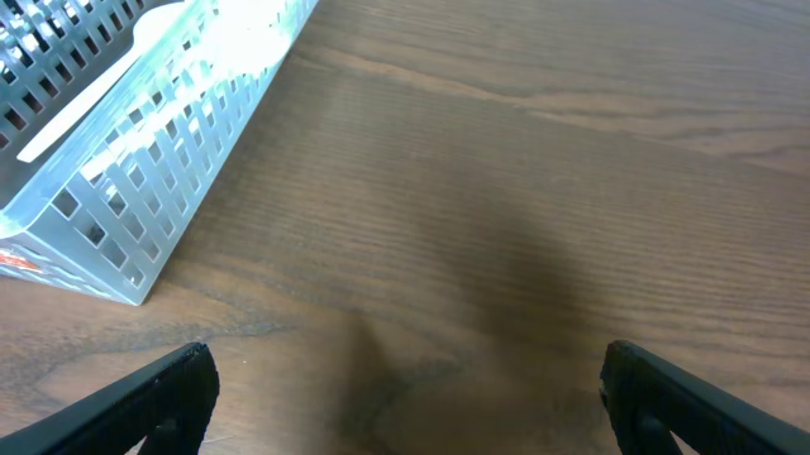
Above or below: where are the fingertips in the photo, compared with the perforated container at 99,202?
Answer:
Below.
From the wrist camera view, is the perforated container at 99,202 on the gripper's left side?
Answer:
Yes.
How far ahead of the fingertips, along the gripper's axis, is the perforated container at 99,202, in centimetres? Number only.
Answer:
6.4
